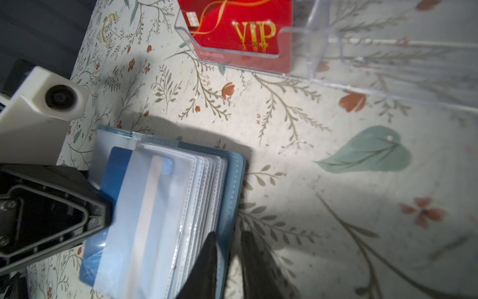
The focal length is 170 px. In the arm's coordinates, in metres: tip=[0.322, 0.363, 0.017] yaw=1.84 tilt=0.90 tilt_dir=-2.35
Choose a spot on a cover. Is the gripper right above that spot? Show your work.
Cover: pixel (233, 186)
Going straight down, the gripper lands at: (229, 241)
Gap right in the picture ~ 0.005 m
Gap up in the picture ~ 0.028 m
Picture right, in the arm's axes = (cos(yaw), sin(yaw)) = (cos(1.84), sin(1.84)) = (-0.266, 0.964)
Picture up, in the arm's axes = (-sin(yaw), cos(yaw)) = (-0.964, -0.266)
Move = gap right * picture right + gap up * picture up = 0.005 * (-0.266, 0.964) + 0.028 * (-0.964, -0.266) = (-0.028, -0.003) m
Goal = tip + move = (0.322, 0.363) + (-0.028, -0.003) = (0.294, 0.360) m
Distance to move = sqrt((-0.028)**2 + (-0.003)**2) = 0.028 m
Lined up (within 0.02 m)? 0.028 >= 0.02, so no
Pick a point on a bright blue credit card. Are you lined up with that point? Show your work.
Bright blue credit card: pixel (116, 176)
Going straight down, the gripper lands at: (229, 241)
Gap right in the picture ~ -0.075 m
Gap up in the picture ~ 0.036 m
Picture right, in the arm's axes = (cos(yaw), sin(yaw)) = (cos(1.84), sin(1.84)) = (-0.266, 0.964)
Picture up, in the arm's axes = (-sin(yaw), cos(yaw)) = (-0.964, -0.266)
Move = gap right * picture right + gap up * picture up = -0.075 * (-0.266, 0.964) + 0.036 * (-0.964, -0.266) = (-0.015, -0.082) m
Goal = tip + move = (0.322, 0.363) + (-0.015, -0.082) = (0.307, 0.281) m
Distance to move = sqrt((-0.015)**2 + (-0.082)**2) = 0.083 m
Lined up (within 0.02 m)? 0.083 >= 0.02, so no
